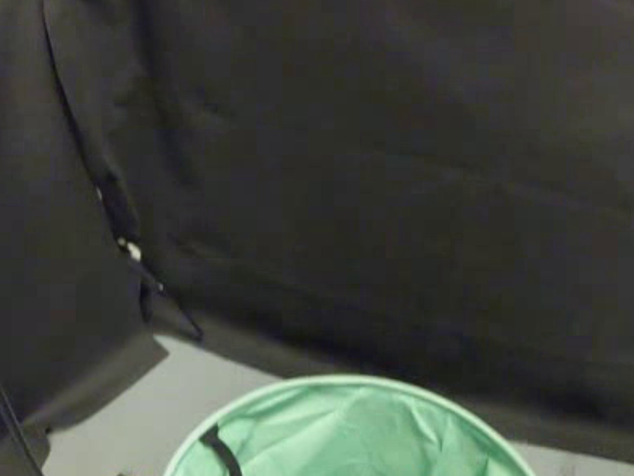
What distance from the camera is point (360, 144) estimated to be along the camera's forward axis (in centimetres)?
78.6

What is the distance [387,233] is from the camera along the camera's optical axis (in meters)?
0.851

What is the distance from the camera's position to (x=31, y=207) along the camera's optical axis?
2.499 ft

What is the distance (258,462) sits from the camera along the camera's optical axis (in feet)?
1.644

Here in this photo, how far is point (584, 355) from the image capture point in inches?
32.71

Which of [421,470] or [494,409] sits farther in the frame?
[494,409]

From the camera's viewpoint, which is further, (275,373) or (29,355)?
(275,373)

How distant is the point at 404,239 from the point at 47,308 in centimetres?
63.3

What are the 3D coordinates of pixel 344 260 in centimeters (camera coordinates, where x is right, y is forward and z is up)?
(4.8, 89.5, -4.4)

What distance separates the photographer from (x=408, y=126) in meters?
0.757

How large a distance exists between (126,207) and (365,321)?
519mm

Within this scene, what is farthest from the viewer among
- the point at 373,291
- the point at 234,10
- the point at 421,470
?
the point at 373,291

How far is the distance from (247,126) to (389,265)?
355 millimetres

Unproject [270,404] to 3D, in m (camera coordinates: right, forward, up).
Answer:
(-0.044, 0.476, -0.183)

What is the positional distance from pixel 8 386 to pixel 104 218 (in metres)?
0.395

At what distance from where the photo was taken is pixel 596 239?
74.9 centimetres

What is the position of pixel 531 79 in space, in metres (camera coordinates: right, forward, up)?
(0.315, 0.679, 0.266)

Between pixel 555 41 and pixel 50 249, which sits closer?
pixel 555 41

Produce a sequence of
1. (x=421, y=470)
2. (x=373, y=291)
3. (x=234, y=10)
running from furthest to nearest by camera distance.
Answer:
(x=373, y=291) → (x=234, y=10) → (x=421, y=470)

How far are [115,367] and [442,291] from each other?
0.643 m

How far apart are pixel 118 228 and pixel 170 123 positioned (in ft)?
0.913

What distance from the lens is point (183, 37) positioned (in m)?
0.752

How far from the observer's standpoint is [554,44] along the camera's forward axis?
645 mm
